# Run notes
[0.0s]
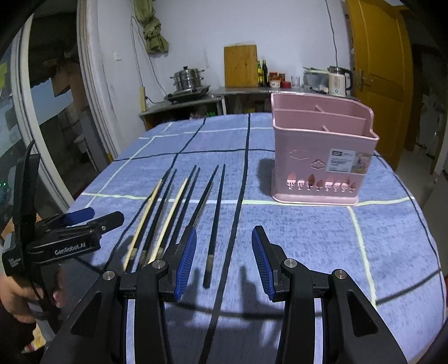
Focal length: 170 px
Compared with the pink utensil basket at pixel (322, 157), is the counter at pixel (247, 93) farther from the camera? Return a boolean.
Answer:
true
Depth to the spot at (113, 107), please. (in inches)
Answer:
Somewhere near 39.6 inches.
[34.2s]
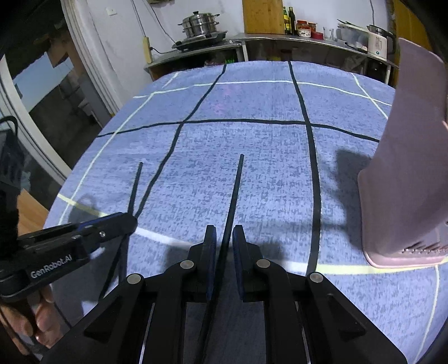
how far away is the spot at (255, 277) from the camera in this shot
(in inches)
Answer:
Looks like 2.9 inches.
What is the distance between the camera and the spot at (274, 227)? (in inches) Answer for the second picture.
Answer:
4.9 inches.
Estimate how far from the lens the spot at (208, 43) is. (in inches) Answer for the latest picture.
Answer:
31.9 inches or so.
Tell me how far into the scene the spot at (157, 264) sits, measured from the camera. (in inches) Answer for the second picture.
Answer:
About 4.9 inches from the camera.
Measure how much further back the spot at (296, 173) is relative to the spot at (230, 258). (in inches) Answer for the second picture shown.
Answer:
The spot at (296, 173) is farther by 1.1 inches.
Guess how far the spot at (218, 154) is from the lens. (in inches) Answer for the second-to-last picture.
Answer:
Approximately 14.7 inches.
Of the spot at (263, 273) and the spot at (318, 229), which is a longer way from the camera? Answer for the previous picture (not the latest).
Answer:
It's the spot at (318, 229).
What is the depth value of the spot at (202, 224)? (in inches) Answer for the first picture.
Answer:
Looks like 9.0 inches.
